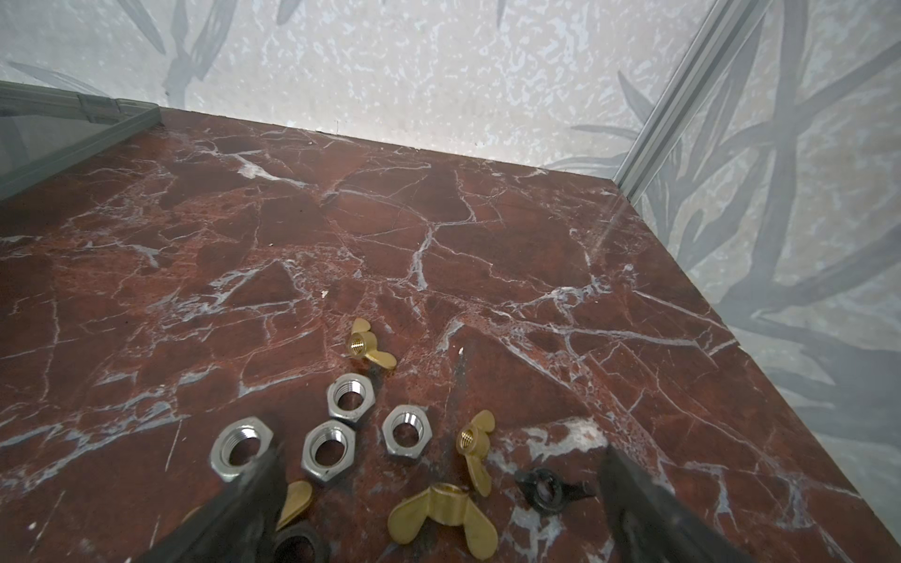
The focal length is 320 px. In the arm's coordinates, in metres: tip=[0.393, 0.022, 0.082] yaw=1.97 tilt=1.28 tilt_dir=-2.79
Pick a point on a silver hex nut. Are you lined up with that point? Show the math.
Silver hex nut: at (408, 413)
Where the gripper would land if lowered vertically: (411, 522)
Gap right in the picture ~ -0.005 m
Gap up in the picture ~ 0.044 m
Picture right, in the arm's axes = (cos(yaw), sin(yaw)) = (cos(1.97), sin(1.97)) = (-0.389, 0.921)
Picture up, in the arm's axes = (-sin(yaw), cos(yaw)) = (-0.921, -0.389)
Move = gap right * picture right + gap up * picture up = -0.005 * (-0.389, 0.921) + 0.044 * (-0.921, -0.389) = (-0.039, -0.022) m
Goal = tip + move = (0.393, 0.022) + (-0.039, -0.022) = (0.354, 0.000) m
Distance to move = sqrt((-0.039)**2 + (-0.022)**2) = 0.045 m
Lined up (within 0.02 m)? 0.045 >= 0.02, so no
